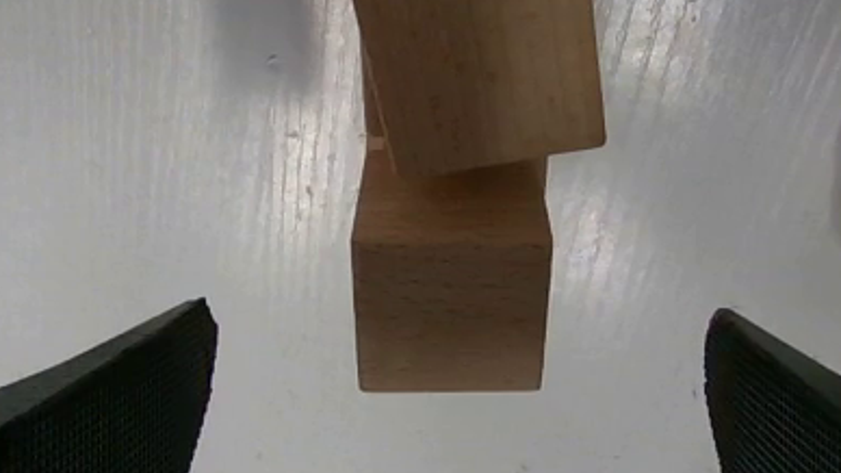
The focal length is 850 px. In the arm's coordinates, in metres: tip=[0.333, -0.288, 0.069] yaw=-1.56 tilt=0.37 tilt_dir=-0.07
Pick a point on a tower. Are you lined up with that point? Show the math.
Tower: at (447, 283)
Spot straight below the gripper: (455, 318)
Offset right in the image: about -0.001 m
Offset up in the image: about 0.018 m
Image right, in the arm's axes = (cos(yaw), sin(yaw)) = (cos(-1.56), sin(-1.56)) = (0.011, -1.000)
Image up, in the arm's axes = (-sin(yaw), cos(yaw)) = (1.000, 0.011)
Move = offset right * image right + offset up * image up = -0.001 * (0.011, -1.000) + 0.018 * (1.000, 0.011) = (0.018, 0.001) m
Goal = tip + move = (0.333, -0.288) + (0.018, 0.001) = (0.351, -0.287) m
Length of the move = sqrt(0.018^2 + 0.001^2) = 0.018 m
Lined up (within 0.02 m)? 0.018 < 0.02, so yes
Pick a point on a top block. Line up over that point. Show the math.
Top block: at (477, 29)
Spot straight below the gripper: (455, 318)
Offset right in the image: about 0.004 m
Offset up in the image: about 0.057 m
Image right, in the arm's axes = (cos(yaw), sin(yaw)) = (cos(-1.56), sin(-1.56)) = (0.011, -1.000)
Image up, in the arm's axes = (-sin(yaw), cos(yaw)) = (1.000, 0.011)
Move = offset right * image right + offset up * image up = 0.004 * (0.011, -1.000) + 0.057 * (1.000, 0.011) = (0.057, -0.003) m
Goal = tip + move = (0.333, -0.288) + (0.057, -0.003) = (0.390, -0.291) m
Length of the move = sqrt(0.057^2 + (-0.003)^2) = 0.057 m
Already lined up (within 0.02 m)? 0.057 >= 0.02, so no
